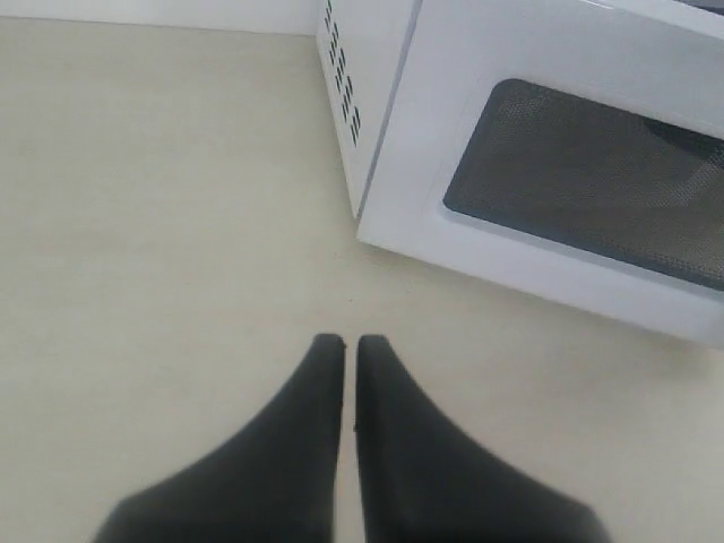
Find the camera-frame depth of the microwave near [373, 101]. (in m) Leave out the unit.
0.407

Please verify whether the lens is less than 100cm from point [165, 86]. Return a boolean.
True

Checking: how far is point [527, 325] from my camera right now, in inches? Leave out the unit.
18.3

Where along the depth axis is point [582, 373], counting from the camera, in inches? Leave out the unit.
17.5

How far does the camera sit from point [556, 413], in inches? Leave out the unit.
16.6

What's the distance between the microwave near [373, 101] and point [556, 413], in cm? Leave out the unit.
26.9

